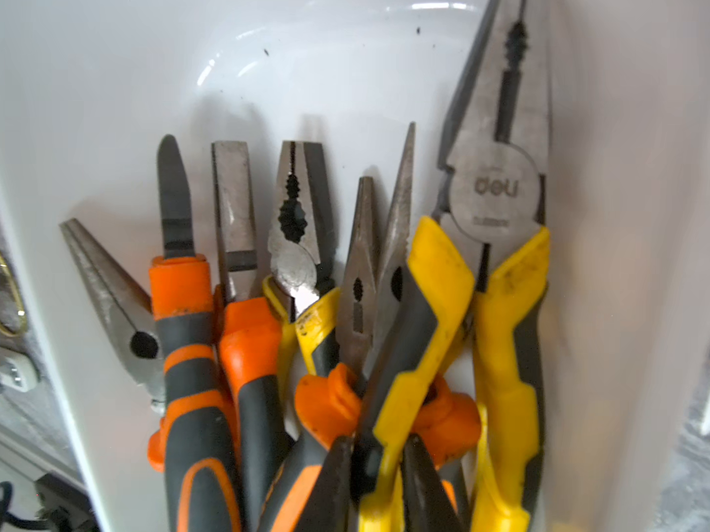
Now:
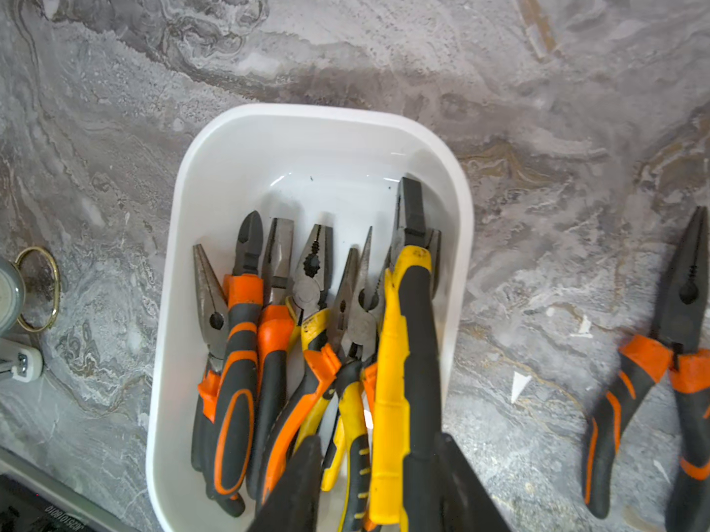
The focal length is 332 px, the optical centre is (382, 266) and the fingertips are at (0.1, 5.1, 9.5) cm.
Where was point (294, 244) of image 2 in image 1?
[255, 187]
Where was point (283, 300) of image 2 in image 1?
[257, 288]
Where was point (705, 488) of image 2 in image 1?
out of view
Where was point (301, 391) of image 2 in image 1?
[300, 459]
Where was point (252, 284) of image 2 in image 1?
[183, 277]
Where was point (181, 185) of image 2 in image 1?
out of view
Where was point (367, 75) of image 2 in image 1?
out of view
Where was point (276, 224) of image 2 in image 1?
[214, 154]
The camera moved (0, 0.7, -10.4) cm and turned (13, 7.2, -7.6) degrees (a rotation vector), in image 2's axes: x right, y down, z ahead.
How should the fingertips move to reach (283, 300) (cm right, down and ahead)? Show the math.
Match in image 1: (257, 288)
Lens distortion: small
With the camera's turn undone = (257, 288) rotated by (-13, -7.2, 7.6) degrees = (193, 348)
Parallax in x = 193 − 283 = -90 px
Pixels from centre = 193 − 382 = -189 px
Depth = (focal length × move right − pixels from centre × move ahead) ÷ parallax = (332 × 0 − (-189) × (-10.4)) ÷ (-90) = (0 − 1965.6) ÷ (-90) = -1965.6 ÷ (-90) = 21.8 cm
Right of the camera = (x − centre x) × depth ÷ focal length = (283 − 382) × 21.8 ÷ 332 = -6.5 cm
Down from the camera = (y − centre y) × depth ÷ focal length = (300 − 266) × 21.8 ÷ 332 = 2.2 cm
Offset = (right, down, depth) − fingertips = (-6.5, 2.2, 21.8) − (0.1, 5.1, 9.5) = (-6.6, -2.9, 12.3) cm
Between the fingers? no
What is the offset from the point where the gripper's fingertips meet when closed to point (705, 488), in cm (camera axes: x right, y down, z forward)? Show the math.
Match in image 1: out of view, so can't triangulate
Depth by eye ≈ 16.8 cm
Right of the camera ≈ 16.5 cm
Down from the camera ≈ 10.5 cm
Offset = (right, down, depth) − fingertips = (16.5, 10.5, 16.8) − (0.1, 5.1, 9.5) = (16.4, 5.4, 7.3) cm
Between the fingers? no
